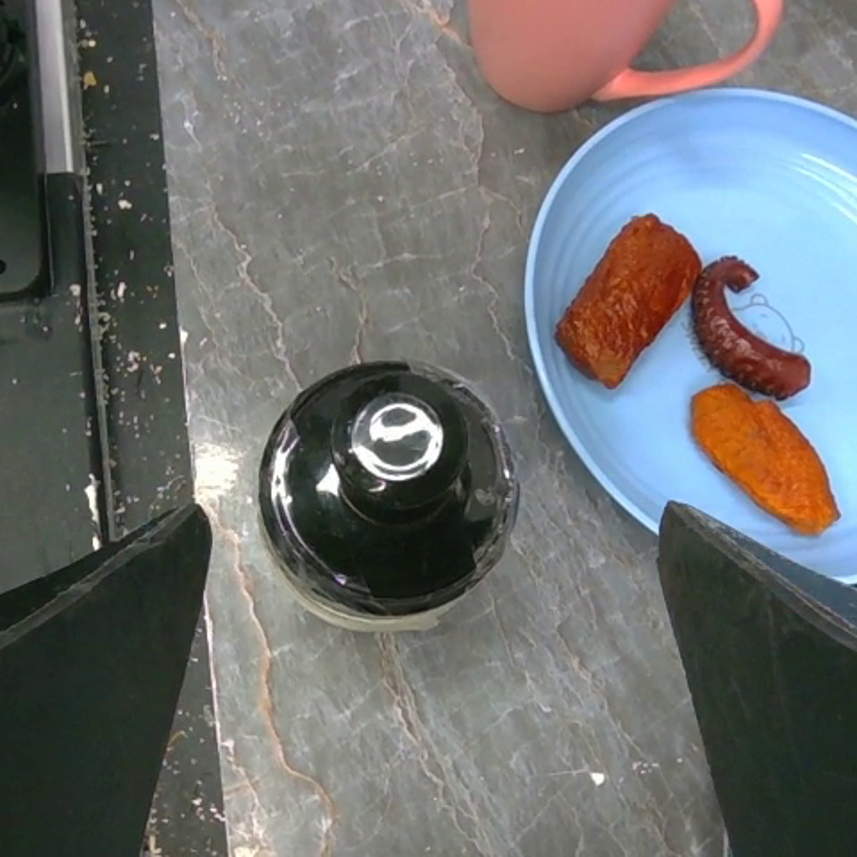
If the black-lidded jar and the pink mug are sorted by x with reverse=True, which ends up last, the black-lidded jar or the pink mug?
the black-lidded jar

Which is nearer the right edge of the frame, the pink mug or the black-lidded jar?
the pink mug

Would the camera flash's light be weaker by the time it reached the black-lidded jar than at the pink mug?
no

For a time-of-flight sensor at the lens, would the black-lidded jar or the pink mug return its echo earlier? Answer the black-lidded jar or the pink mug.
the black-lidded jar

